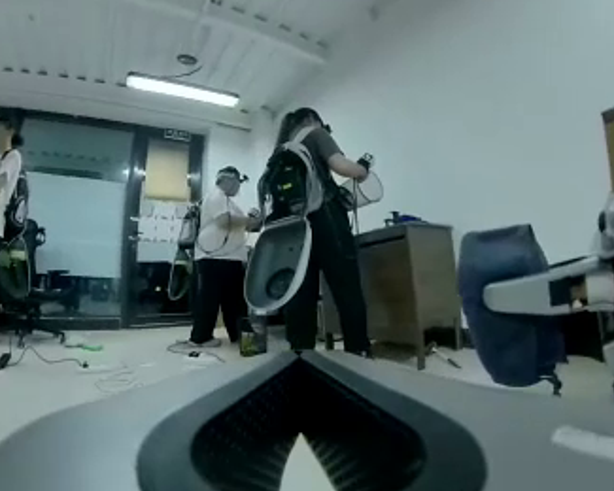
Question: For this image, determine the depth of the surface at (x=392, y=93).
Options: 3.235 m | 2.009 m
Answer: 2.009 m

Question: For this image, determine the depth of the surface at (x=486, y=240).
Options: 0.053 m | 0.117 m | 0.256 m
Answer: 0.256 m

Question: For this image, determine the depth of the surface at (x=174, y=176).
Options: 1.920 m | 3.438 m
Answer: 3.438 m

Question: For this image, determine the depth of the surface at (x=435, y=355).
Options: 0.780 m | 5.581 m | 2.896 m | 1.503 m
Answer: 1.503 m

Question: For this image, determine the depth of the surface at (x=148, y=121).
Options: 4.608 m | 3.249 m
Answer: 3.249 m

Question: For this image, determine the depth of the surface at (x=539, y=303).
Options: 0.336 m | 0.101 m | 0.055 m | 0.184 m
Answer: 0.184 m

